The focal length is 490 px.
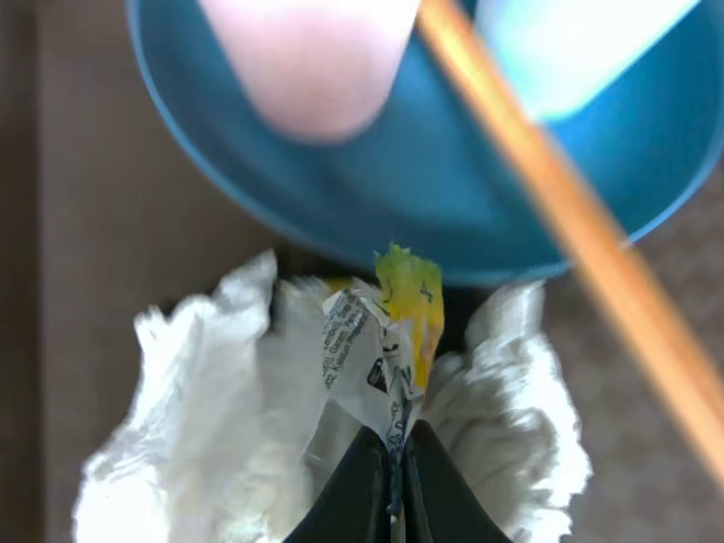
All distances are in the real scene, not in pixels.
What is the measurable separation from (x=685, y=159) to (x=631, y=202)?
2.2 cm

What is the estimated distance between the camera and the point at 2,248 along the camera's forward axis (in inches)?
6.86

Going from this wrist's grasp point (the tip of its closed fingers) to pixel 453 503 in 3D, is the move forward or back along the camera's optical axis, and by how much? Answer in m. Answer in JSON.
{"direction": "back", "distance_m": 0.033}

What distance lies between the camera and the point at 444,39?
17.6 centimetres

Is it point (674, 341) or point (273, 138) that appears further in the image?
point (273, 138)

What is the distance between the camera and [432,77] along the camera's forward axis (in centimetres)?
20.3

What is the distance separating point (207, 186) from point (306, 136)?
42 millimetres

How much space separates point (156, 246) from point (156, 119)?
0.175 feet

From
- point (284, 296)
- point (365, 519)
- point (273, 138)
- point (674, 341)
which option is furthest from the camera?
point (273, 138)

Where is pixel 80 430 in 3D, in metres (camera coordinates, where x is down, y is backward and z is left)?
(0.051, -0.160, 0.089)

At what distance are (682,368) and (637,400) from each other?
0.07 metres

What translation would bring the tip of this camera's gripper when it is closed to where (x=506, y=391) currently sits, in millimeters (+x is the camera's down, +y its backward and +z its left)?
(2, -50, -39)

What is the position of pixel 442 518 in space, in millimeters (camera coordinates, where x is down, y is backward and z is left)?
(30, -58, -10)

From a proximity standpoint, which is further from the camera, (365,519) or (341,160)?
(341,160)

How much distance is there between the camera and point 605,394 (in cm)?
17.1

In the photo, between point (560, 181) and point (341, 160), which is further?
point (341, 160)

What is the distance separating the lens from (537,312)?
0.588 ft

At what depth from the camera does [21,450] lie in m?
0.15

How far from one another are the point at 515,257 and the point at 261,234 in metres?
0.09

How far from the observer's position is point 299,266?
181 millimetres

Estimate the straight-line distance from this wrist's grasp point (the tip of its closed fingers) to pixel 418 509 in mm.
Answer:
34

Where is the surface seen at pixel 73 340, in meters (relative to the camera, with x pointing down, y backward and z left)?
(0.023, -0.169, 0.096)

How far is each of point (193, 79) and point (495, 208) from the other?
0.379 ft

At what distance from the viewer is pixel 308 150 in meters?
0.19

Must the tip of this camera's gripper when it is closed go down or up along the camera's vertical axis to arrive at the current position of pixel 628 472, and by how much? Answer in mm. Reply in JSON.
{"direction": "down", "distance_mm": 36}

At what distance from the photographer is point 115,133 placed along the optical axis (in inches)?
7.63

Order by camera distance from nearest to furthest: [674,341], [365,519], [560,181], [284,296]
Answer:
[365,519] → [674,341] → [560,181] → [284,296]
